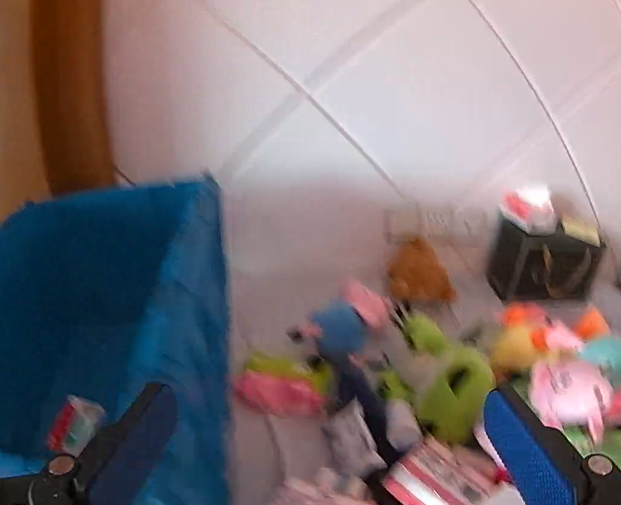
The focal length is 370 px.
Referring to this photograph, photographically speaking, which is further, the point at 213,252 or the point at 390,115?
the point at 390,115

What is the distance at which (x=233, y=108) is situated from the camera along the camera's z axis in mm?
729

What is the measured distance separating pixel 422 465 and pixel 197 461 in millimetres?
256

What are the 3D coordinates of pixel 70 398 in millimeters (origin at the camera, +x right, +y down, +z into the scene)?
(-426, 245, 511)

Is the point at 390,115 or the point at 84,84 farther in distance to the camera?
the point at 390,115

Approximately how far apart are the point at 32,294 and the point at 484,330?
867 mm

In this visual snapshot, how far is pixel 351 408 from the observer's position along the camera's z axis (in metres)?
0.49

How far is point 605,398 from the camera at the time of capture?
269mm

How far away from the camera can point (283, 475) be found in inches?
17.33

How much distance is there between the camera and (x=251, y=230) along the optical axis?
2.818 feet

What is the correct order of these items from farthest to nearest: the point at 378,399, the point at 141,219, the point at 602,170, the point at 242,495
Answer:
the point at 602,170, the point at 141,219, the point at 378,399, the point at 242,495

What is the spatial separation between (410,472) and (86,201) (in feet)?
2.30

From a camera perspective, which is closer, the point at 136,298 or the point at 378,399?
the point at 378,399

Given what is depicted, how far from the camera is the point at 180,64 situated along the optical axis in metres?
0.68

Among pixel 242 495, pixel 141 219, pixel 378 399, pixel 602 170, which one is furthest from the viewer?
pixel 602 170

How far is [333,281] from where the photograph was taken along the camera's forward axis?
884mm

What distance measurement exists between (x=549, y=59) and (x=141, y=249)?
1.01m

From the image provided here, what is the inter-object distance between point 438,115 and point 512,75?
21.5 centimetres

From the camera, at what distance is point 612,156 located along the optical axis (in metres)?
0.76

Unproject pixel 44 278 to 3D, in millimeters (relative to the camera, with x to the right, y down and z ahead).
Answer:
(-534, 42, 600)

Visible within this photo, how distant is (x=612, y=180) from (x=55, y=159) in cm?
141.2

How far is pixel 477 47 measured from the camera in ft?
2.18

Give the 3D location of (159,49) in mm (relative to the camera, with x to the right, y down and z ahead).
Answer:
(-324, -438, 657)
